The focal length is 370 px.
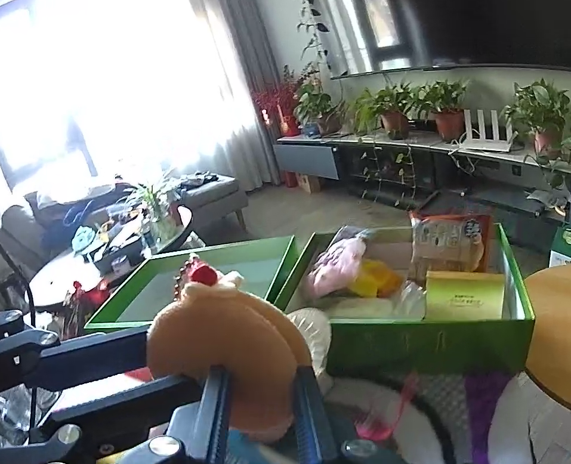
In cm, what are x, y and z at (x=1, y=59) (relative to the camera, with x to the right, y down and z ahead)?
(-196.1, -134.1, 181.6)

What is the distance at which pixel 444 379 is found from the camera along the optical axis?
0.317 metres

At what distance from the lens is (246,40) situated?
2.555 m

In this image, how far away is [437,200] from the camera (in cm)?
157.5

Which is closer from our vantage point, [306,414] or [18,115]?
[306,414]

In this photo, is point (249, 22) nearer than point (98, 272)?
No

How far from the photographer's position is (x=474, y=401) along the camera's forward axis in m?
0.282

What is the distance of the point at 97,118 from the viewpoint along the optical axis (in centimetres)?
229.5

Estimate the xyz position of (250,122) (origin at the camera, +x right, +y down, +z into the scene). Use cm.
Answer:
(-25.3, -84.5, 271.8)

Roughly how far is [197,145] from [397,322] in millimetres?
2561

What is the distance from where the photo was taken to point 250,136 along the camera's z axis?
2.759 meters

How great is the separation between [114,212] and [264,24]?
2016 mm

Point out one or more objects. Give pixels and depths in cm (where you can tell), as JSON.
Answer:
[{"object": "open green lid", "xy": [116, 322]}, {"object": "green box", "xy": [432, 349], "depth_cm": 31.7}]

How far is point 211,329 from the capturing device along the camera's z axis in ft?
0.371

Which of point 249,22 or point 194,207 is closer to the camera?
point 194,207

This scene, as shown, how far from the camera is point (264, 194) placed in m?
2.798

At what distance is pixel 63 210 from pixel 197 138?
1.257 m

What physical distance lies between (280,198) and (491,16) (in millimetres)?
1814
